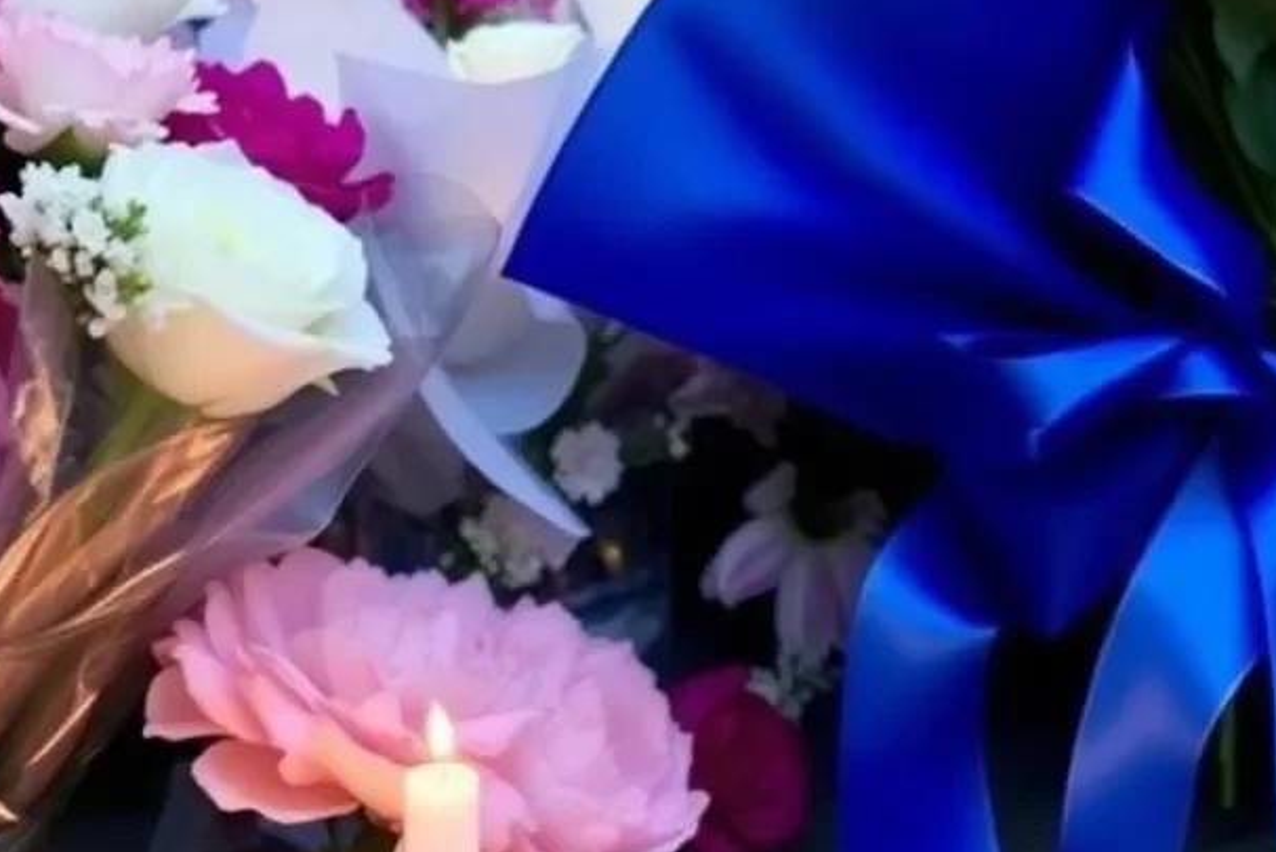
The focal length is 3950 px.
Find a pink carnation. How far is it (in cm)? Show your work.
Position in the image: (366, 707)
Edge pixels: (177, 630), (694, 827)
Apparent size = sqrt((694 - 177)^2 + (827 - 630)^2) = 553 px
Physical size: about 14.2 cm
Distance from the camera = focal length * physical size / apparent size = 3950 * 14.2 / 553 = 101.4 cm
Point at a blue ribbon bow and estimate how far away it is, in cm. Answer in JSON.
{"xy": [1066, 421], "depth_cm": 115.3}
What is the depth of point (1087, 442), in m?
1.195
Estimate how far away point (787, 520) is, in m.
1.327
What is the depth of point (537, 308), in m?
1.172
